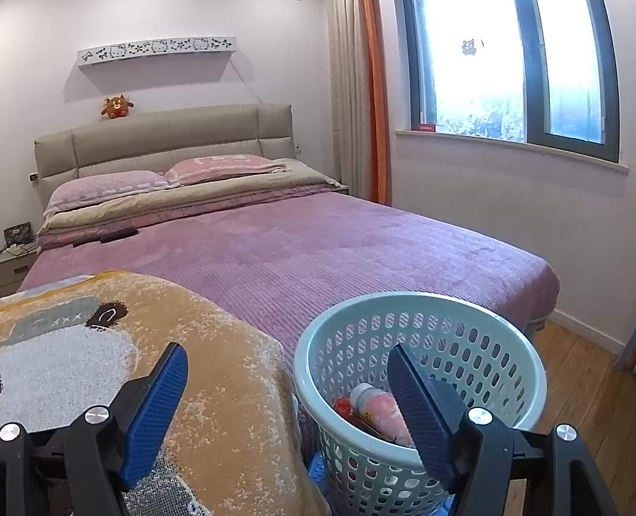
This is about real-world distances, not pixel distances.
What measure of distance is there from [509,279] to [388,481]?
823 mm

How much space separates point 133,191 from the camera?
148.9 centimetres

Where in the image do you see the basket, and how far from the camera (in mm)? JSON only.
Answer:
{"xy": [478, 319], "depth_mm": 381}

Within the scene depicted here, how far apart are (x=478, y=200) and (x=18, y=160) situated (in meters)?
3.042

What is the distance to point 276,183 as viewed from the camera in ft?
5.935

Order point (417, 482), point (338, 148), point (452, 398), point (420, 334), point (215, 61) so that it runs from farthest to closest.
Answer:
point (338, 148), point (215, 61), point (420, 334), point (417, 482), point (452, 398)

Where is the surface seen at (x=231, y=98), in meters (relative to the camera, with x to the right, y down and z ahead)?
(-0.642, -1.226, 2.253)

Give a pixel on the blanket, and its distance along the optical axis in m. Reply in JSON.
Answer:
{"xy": [205, 379], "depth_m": 0.249}

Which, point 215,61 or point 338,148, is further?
point 338,148

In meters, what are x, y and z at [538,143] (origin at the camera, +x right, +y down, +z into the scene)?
(1.252, -0.647, 1.468)

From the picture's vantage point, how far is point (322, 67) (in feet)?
8.407

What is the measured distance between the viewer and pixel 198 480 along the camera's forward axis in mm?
162

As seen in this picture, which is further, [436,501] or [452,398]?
[436,501]

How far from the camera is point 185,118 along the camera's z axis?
6.455ft

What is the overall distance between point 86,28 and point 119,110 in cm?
76.2

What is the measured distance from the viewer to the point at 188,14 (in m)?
1.835

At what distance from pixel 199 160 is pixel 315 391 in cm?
177.3

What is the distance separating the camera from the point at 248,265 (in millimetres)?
964

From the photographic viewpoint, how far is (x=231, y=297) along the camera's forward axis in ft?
2.555
